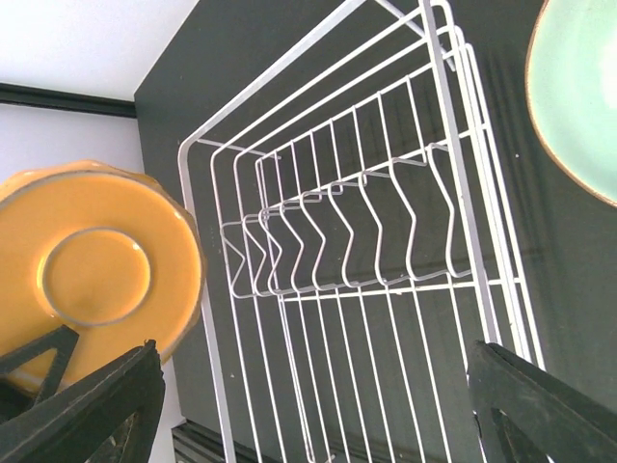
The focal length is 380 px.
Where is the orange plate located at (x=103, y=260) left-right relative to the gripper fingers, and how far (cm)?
Left: 16.6 centimetres

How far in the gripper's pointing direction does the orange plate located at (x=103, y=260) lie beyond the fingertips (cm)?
18.5 centimetres

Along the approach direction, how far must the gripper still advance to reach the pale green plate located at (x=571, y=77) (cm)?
17.9 centimetres

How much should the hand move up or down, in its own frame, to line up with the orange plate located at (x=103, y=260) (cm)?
Down: 7.9 centimetres

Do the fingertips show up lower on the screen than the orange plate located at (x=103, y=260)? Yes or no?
Yes

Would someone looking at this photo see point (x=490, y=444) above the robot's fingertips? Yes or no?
No

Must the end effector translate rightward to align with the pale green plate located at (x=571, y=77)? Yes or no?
Yes

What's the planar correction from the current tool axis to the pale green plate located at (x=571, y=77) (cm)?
Right: 15.8 centimetres, up: 5.7 centimetres

